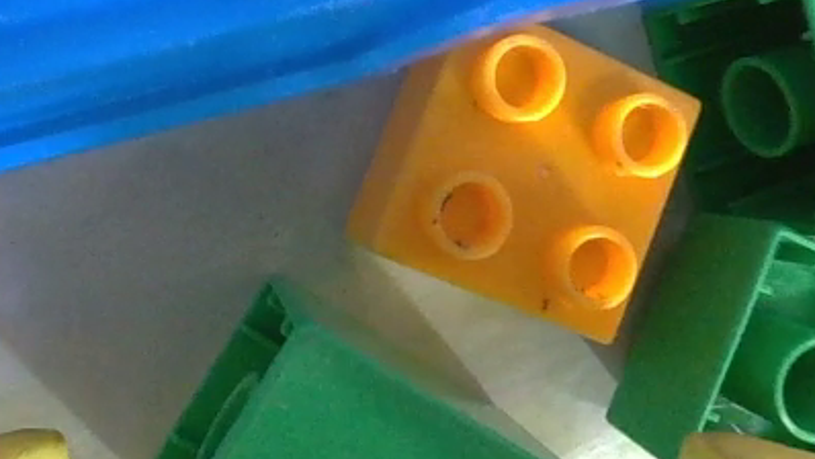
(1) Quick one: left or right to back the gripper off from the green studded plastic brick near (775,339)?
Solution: Left.
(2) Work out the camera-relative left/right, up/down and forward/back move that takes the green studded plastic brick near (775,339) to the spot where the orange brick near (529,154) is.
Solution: Left 0.032m, up 0.022m and back 0.008m.
